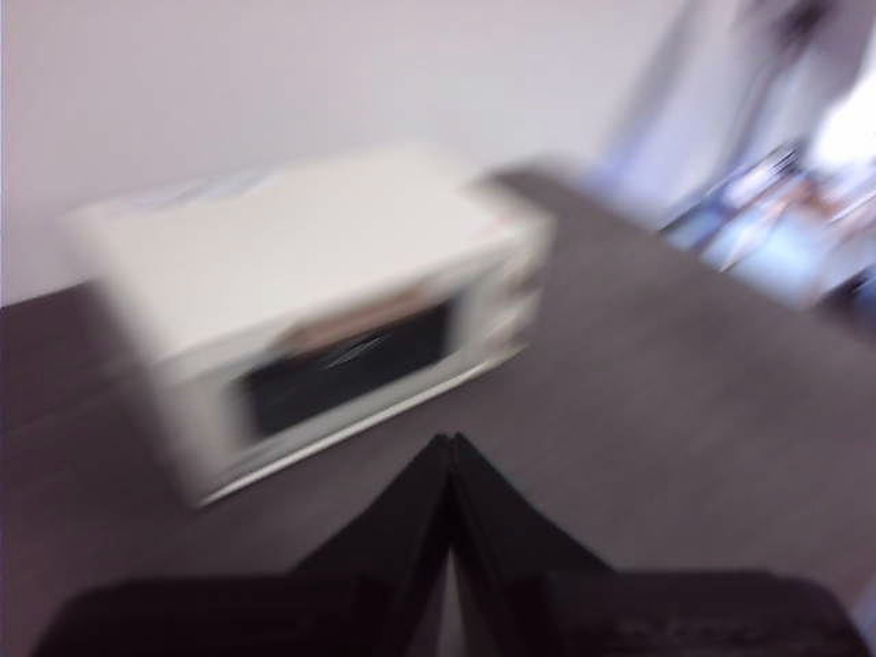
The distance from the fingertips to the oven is 0.369 m.
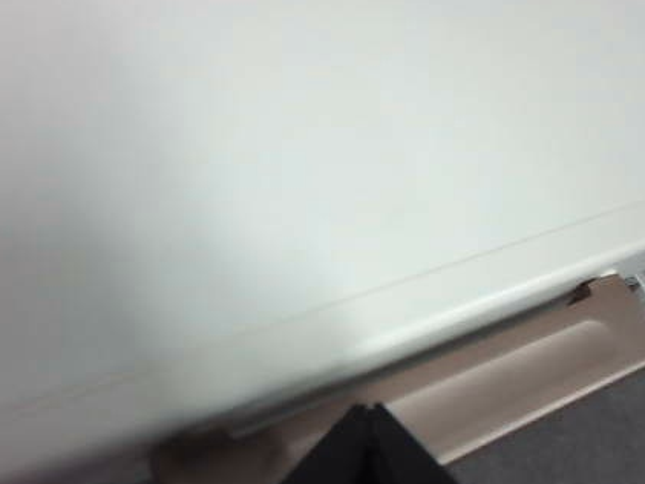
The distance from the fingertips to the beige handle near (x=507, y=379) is 0.064 m.
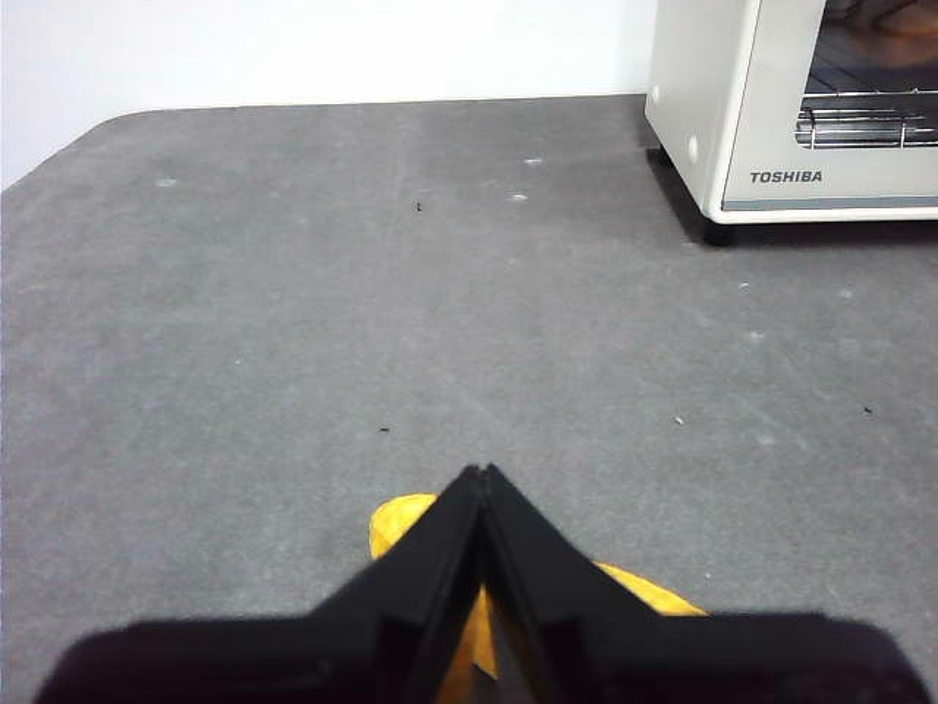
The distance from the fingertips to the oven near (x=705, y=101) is 0.357 m.
